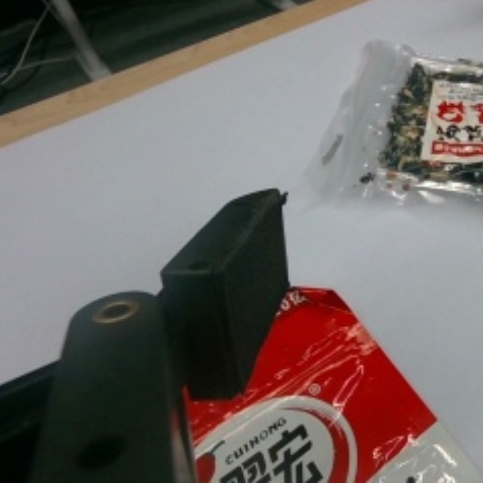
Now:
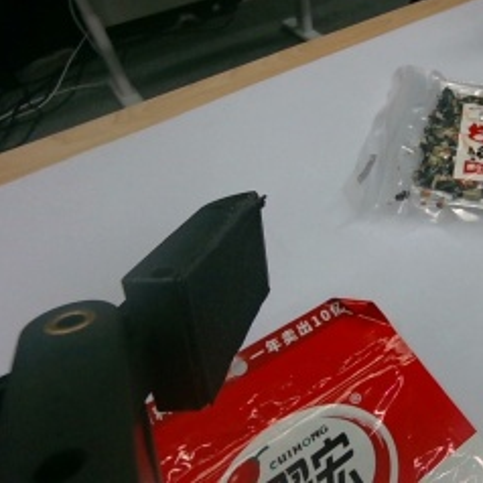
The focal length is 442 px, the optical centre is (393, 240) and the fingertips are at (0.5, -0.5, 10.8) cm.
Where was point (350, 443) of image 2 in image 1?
[308, 435]
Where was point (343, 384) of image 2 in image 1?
[303, 375]
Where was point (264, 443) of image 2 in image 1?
[220, 437]
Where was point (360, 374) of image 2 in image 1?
[320, 364]
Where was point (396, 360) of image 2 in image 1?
[357, 349]
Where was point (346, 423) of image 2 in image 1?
[304, 414]
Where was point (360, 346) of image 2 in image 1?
[320, 335]
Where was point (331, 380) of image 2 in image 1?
[290, 371]
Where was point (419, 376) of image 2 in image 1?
[379, 365]
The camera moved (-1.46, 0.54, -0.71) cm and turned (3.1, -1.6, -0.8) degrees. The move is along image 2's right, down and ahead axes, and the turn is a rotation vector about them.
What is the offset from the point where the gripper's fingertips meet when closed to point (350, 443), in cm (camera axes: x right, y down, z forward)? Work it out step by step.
Same point in image 1: (308, 435)
Lens distortion: small
Without the rotation = (308, 435) rotated by (-3.1, 1.6, 0.8) degrees = (316, 462)
Shift in x = 316 − 350 = -34 px
Pixels from centre = 316 − 393 = -77 px
Depth = (focal length × move right − pixels from centre × move ahead) ÷ shift = (442 × (-1.46) − (-77) × (-0.71)) ÷ (-34) = (-645.32 − 54.67) ÷ (-34) = -699.99 ÷ (-34) = 20.6 cm
Right of the camera = (x − centre x) × depth ÷ focal length = (350 − 393) × 20.6 ÷ 442 = -2.0 cm
Down from the camera = (y − centre y) × depth ÷ focal length = (443 − 240) × 20.6 ÷ 442 = 9.5 cm
Offset = (right, down, depth) − fingertips = (-2.0, 9.5, 20.6) − (0.5, -0.5, 10.8) = (-2.5, 10.0, 9.8) cm
Between the fingers? no
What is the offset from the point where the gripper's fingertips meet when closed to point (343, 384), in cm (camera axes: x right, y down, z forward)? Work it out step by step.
Same point in image 1: (303, 375)
Lens distortion: small
Without the rotation = (303, 375) rotated by (-3.1, 1.6, 0.8) degrees = (312, 400)
Shift in x = 312 − 343 = -31 px
Pixels from centre = 312 − 393 = -81 px
Depth = (focal length × move right − pixels from centre × move ahead) ÷ shift = (442 × (-1.46) − (-81) × (-0.71)) ÷ (-31) = (-645.32 − 57.51) ÷ (-31) = -702.83 ÷ (-31) = 22.7 cm
Right of the camera = (x − centre x) × depth ÷ focal length = (343 − 393) × 22.7 ÷ 442 = -2.6 cm
Down from the camera = (y − centre y) × depth ÷ focal length = (384 − 240) × 22.7 ÷ 442 = 7.4 cm
Offset = (right, down, depth) − fingertips = (-2.6, 7.4, 22.7) − (0.5, -0.5, 10.8) = (-3.1, 7.9, 11.9) cm
Between the fingers? no
